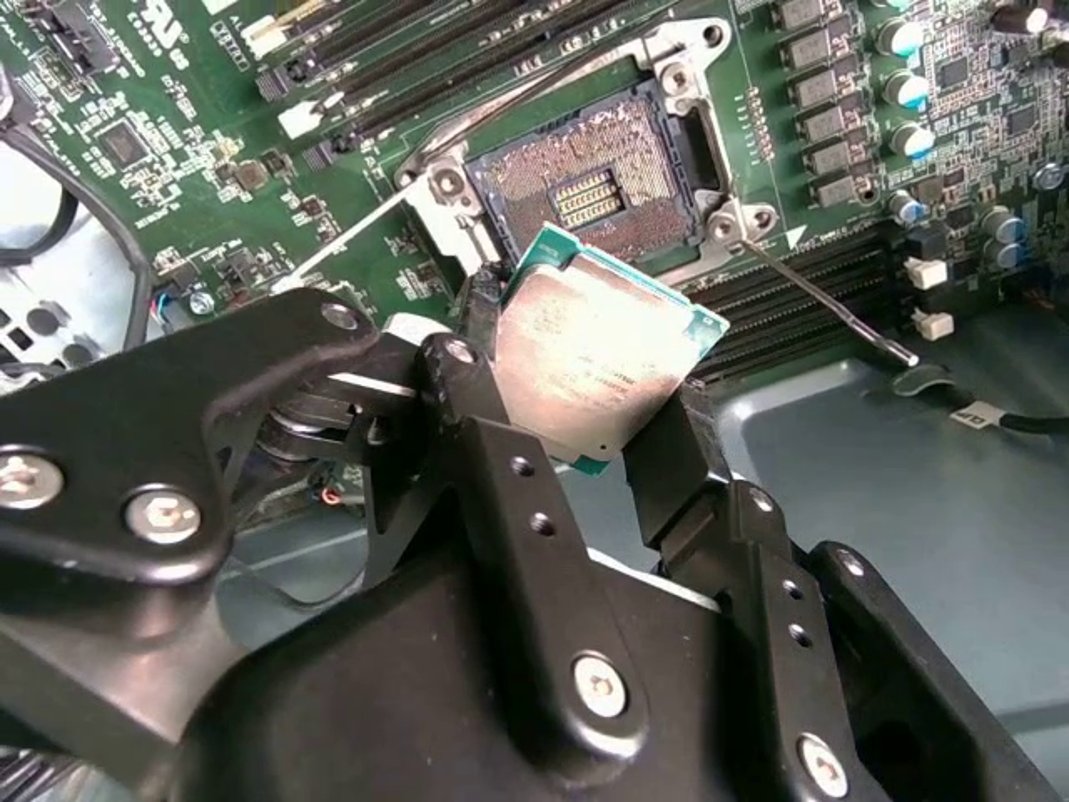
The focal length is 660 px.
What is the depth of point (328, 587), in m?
0.265
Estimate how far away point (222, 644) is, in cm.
6.4
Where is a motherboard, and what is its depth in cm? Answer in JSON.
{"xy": [202, 99], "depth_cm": 18.8}
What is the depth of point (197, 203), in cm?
20.6
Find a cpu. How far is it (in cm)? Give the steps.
Location: (593, 360)
Opposite edges: (499, 309), (664, 402)
Size in pixels = √((664 − 499)² + (402 − 309)²) = 189 px
Real size ≈ 4.2 cm
Distance = focal length × real size ÷ size in pixels = 660 × 4.2 ÷ 189 = 14.7 cm
